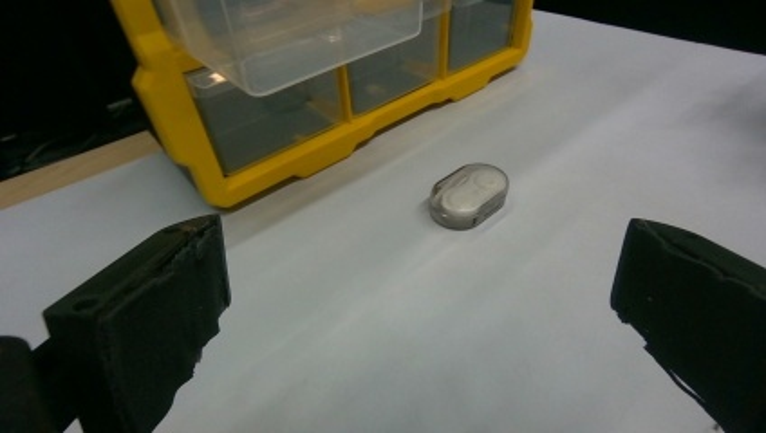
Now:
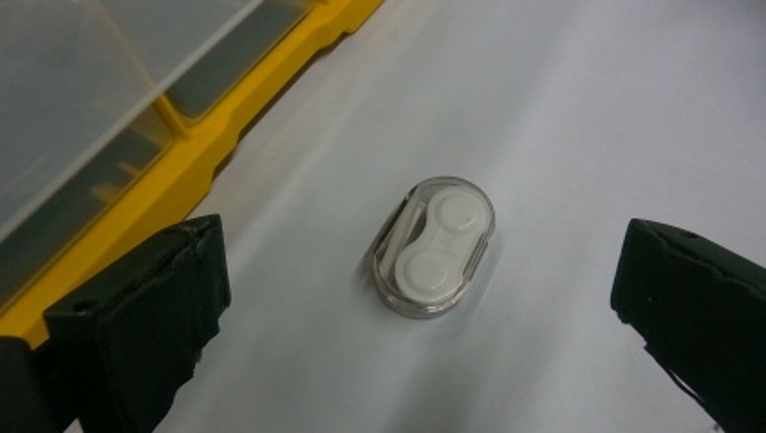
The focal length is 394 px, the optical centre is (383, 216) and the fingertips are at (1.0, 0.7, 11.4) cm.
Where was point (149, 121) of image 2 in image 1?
[334, 109]
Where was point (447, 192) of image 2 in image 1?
[483, 170]
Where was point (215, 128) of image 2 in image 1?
[364, 122]
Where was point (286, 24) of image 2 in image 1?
[417, 84]
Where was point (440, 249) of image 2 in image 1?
[471, 192]
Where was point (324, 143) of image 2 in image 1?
[421, 147]
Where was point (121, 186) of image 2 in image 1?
[309, 135]
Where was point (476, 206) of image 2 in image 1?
[498, 179]
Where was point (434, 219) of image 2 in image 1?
[472, 180]
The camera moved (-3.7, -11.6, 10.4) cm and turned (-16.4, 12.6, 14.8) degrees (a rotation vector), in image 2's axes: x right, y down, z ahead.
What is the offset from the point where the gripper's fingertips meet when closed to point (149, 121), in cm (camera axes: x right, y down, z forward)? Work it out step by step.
In image 1: (334, 109)
Lens distortion: small
Without the rotation = (334, 109) rotated by (16.4, -12.6, -14.8) degrees = (181, -5)
Shift in y = -5 - 121 = -126 px
Pixels from centre = -5 - 216 = -221 px
Depth = (focal length · move down - pixels from centre · move ahead) / shift = (394 · (-11.6) - (-221) · 10.4) / (-126) = (-4570.4 - (-2298.4)) / (-126) = -2272 / (-126) = 18.0 cm
Right of the camera = (x - centre x) · depth / focal length = (149 - 383) · 18.0 / 394 = -10.7 cm
Down from the camera = (y - centre y) · depth / focal length = (121 - 216) · 18.0 / 394 = -4.3 cm
From the fingertips = (right, down, depth) - fingertips = (-10.7, -4.3, 18.0) - (1.0, 0.7, 11.4) = (-11.7, -5.0, 6.6) cm
Between the fingers? no
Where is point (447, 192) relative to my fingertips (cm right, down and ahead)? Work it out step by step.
In image 1: (483, 170)
Lens distortion: small
Without the rotation = (483, 170) rotated by (16.4, -12.6, -14.8) degrees = (368, 37)
Shift in y = 37 - 192 = -155 px
Pixels from centre = 37 - 216 = -179 px
Depth = (focal length · move down - pixels from centre · move ahead) / shift = (394 · (-11.6) - (-179) · 10.4) / (-155) = (-4570.4 - (-1861.6)) / (-155) = -2708.8 / (-155) = 17.5 cm
Right of the camera = (x - centre x) · depth / focal length = (447 - 383) · 17.5 / 394 = 2.8 cm
Down from the camera = (y - centre y) · depth / focal length = (192 - 216) · 17.5 / 394 = -1.1 cm
From the fingertips = (right, down, depth) - fingertips = (2.8, -1.1, 17.5) - (1.0, 0.7, 11.4) = (1.8, -1.8, 6.1) cm
Between the fingers? no
